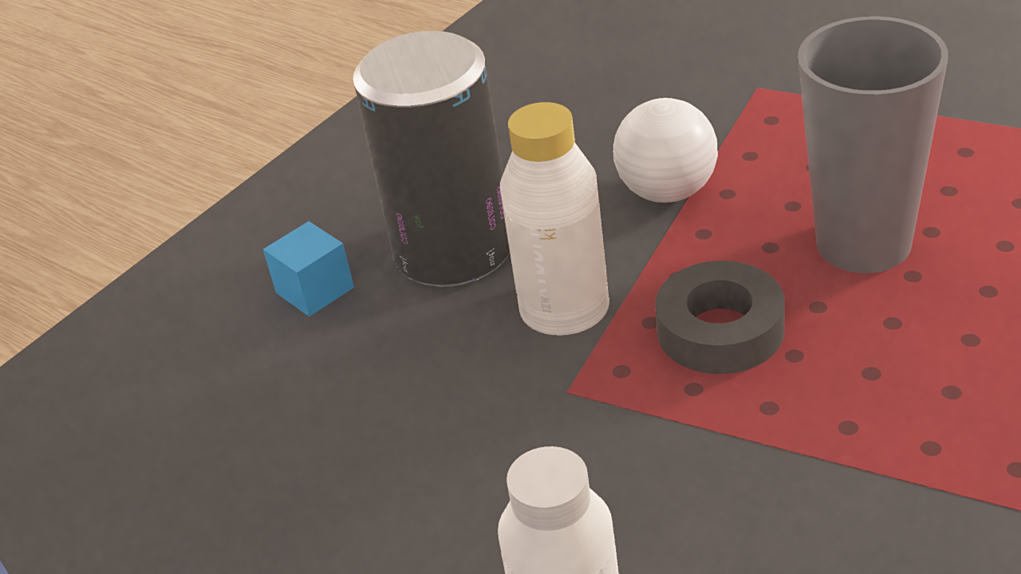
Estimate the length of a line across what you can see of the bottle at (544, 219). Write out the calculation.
True size ≈ 4.6 cm
Edge pixels: (506, 224), (600, 213)
Size in pixels = √((600 - 506)² + (224 - 213)²) = 95 px
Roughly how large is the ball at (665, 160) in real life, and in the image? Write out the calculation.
True size ≈ 5.5 cm
Edge pixels: (665, 98), (665, 202)
Size in pixels = 202 - 98 = 104 px
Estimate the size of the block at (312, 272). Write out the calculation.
True size ≈ 4.3 cm
Edge pixels: (288, 233), (330, 302)
Size in pixels = √((330 - 288)² + (302 - 233)²) = 81 px
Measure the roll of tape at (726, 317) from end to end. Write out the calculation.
True size ≈ 6.1 cm
Edge pixels: (656, 317), (784, 317)
Size in pixels = 784 - 656 = 128 px
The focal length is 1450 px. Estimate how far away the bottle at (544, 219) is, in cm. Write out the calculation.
Depth = focal length · true size / size in pixels = 1450 · 4.6 / 95 = 70.2 cm
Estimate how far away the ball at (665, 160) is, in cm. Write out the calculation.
Depth = focal length · true size / size in pixels = 1450 · 5.5 / 104 = 76.7 cm
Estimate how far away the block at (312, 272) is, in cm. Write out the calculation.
Depth = focal length · true size / size in pixels = 1450 · 4.3 / 81 = 77.0 cm
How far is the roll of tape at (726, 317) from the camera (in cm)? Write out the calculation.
Depth = focal length · true size / size in pixels = 1450 · 6.1 / 128 = 69.1 cm
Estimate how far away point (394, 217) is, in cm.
74.7
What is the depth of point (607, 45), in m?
0.936
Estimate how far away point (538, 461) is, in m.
0.541
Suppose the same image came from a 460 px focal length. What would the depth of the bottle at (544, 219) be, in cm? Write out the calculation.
Depth = focal length · true size / size in pixels = 460 · 4.6 / 95 = 22.3 cm
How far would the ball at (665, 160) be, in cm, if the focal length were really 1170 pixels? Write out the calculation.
Depth = focal length · true size / size in pixels = 1170 · 5.5 / 104 = 61.9 cm
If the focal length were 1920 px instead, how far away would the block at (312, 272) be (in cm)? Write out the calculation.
Depth = focal length · true size / size in pixels = 1920 · 4.3 / 81 = 101.9 cm
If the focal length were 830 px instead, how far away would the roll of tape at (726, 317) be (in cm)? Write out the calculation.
Depth = focal length · true size / size in pixels = 830 · 6.1 / 128 = 39.6 cm
